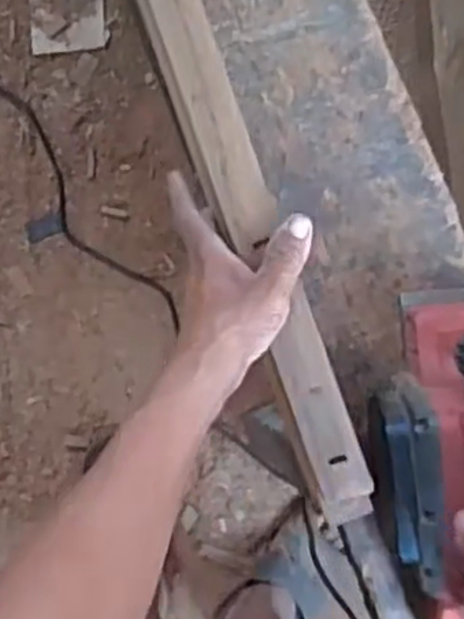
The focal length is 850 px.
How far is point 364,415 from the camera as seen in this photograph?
72.1 cm

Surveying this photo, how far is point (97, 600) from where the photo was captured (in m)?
0.464

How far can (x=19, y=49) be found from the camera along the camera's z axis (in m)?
1.312

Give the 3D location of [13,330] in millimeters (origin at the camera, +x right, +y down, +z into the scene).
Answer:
(-343, 33, 1312)

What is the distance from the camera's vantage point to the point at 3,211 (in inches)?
51.55

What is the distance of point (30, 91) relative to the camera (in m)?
1.314

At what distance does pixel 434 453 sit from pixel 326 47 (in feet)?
1.095

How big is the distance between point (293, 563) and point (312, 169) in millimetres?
710

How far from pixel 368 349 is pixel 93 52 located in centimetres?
80.4

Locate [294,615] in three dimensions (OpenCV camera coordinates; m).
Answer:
(0.082, 0.418, 1.240)

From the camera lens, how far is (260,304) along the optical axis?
56.0 cm

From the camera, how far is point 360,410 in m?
0.725

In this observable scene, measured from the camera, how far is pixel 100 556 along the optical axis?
1.551 ft

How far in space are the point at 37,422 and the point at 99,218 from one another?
0.331 metres

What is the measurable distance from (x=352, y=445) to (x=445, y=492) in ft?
0.290

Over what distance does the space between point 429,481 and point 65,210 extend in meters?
0.827

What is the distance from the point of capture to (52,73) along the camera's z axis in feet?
4.316

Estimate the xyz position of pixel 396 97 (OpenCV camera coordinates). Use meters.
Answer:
(0.135, -0.177, 0.717)
